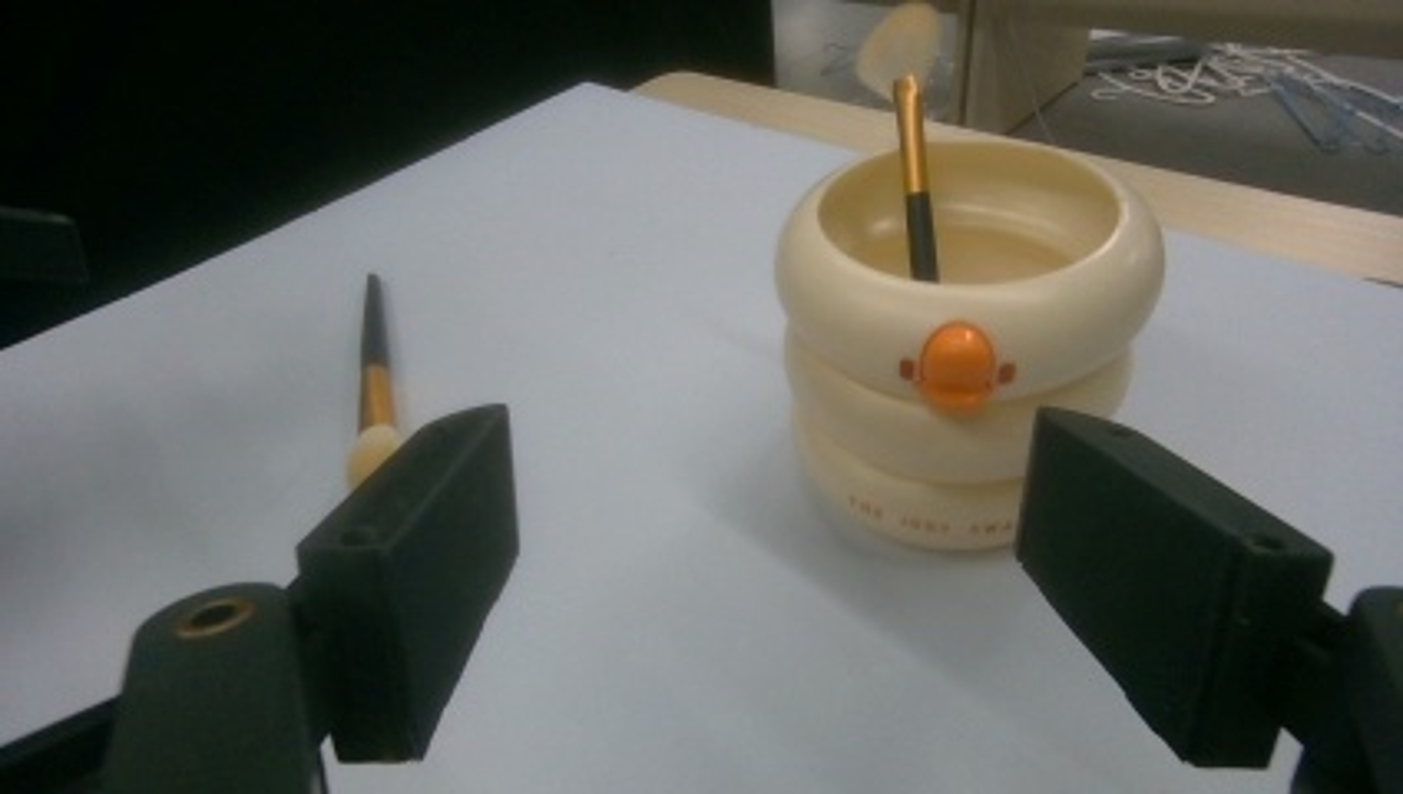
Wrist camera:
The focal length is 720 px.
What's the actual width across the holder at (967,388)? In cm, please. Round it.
roughly 10 cm
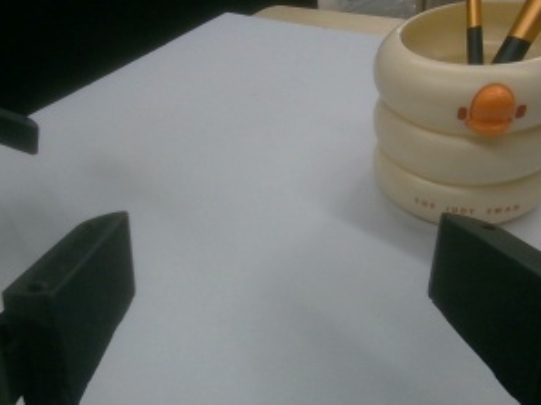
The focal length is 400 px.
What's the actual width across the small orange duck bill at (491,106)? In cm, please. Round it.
roughly 2 cm
